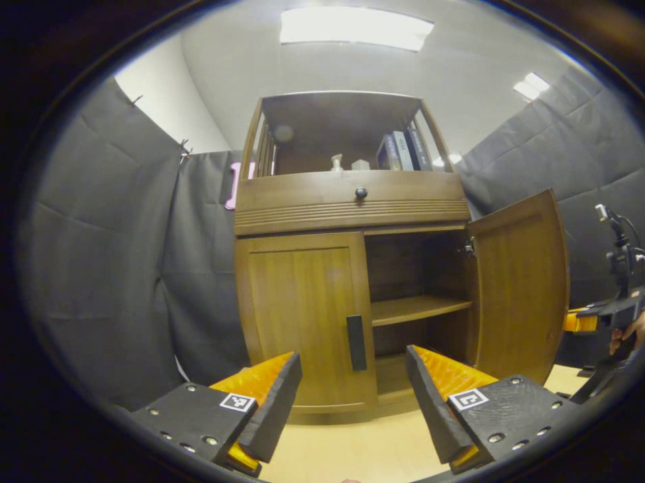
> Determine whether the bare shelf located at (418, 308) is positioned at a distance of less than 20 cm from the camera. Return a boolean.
false
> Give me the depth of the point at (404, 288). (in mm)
about 794 mm
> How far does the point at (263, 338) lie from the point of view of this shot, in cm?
about 42.6 cm
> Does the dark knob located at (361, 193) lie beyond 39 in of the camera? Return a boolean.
false
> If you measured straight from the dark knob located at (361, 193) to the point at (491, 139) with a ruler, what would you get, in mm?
about 1301 mm
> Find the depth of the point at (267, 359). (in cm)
about 41.8 cm
